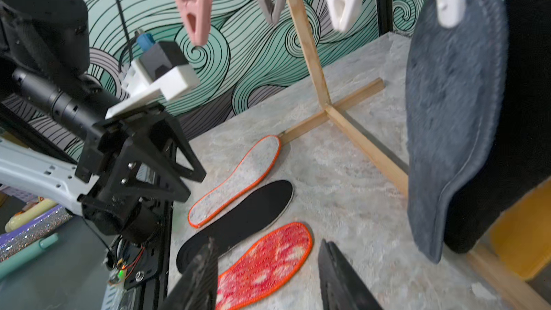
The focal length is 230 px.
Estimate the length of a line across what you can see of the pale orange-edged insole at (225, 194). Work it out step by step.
Actual size: about 24.8 cm
Edges: (193, 226), (280, 141)
Size in pixels = sqrt((280 - 193)^2 + (226 - 141)^2) = 122 px
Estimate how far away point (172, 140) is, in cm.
29.0
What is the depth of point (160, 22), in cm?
58.3
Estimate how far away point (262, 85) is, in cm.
73.4
